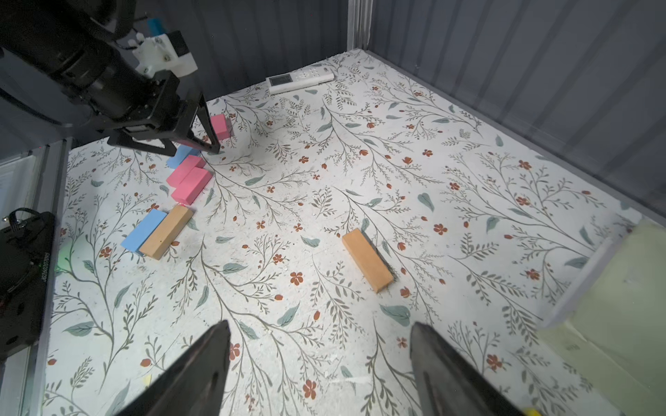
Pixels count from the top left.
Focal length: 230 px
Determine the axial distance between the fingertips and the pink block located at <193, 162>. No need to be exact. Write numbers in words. Three hundred twenty-three millimetres.
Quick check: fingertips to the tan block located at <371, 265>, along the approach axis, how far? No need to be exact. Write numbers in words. One hundred fifty-eight millimetres.
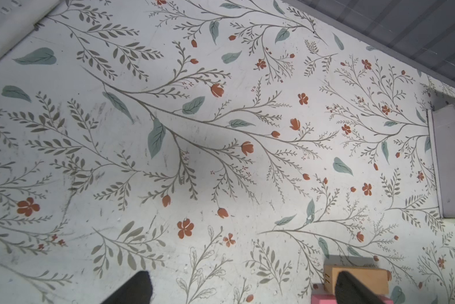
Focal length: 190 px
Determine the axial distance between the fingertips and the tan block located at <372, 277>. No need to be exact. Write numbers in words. Eighty-one millimetres.
